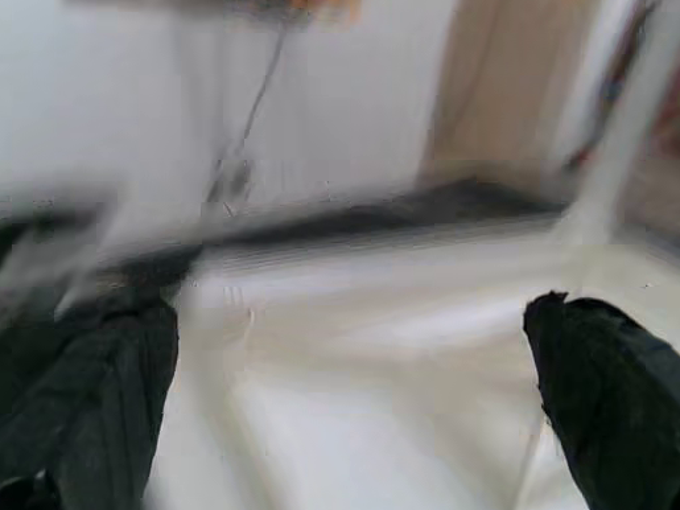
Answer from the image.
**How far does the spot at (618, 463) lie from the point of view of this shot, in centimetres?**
7.6 centimetres.

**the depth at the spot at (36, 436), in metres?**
0.059 metres.

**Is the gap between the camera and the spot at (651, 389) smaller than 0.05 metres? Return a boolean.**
False

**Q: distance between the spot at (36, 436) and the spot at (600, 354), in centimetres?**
7.8 centimetres.

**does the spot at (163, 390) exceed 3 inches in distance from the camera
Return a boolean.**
True

